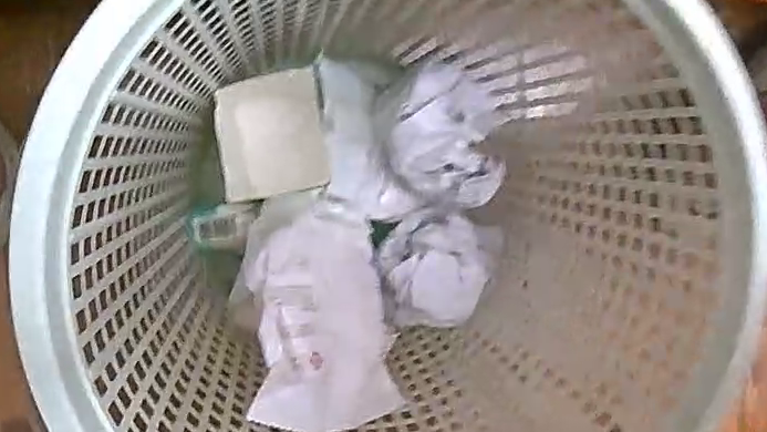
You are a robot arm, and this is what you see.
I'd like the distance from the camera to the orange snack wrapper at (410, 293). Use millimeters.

Can't see any orange snack wrapper

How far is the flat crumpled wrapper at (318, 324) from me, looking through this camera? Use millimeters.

291 millimeters

